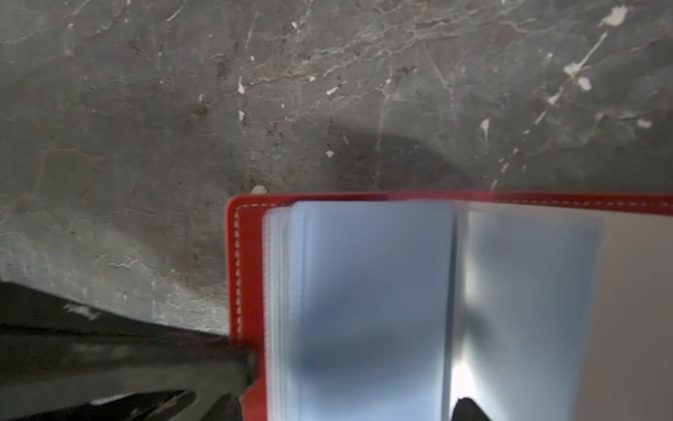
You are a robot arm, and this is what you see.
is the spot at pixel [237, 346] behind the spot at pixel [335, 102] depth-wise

No

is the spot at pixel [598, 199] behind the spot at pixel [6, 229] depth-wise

No

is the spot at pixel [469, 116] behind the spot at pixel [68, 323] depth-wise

Yes

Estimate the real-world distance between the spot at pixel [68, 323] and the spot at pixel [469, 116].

5.9 inches

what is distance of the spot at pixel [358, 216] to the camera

4.3 inches

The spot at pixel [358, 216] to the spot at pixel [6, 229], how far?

13.8 inches

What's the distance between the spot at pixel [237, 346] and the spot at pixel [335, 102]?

4.0 inches

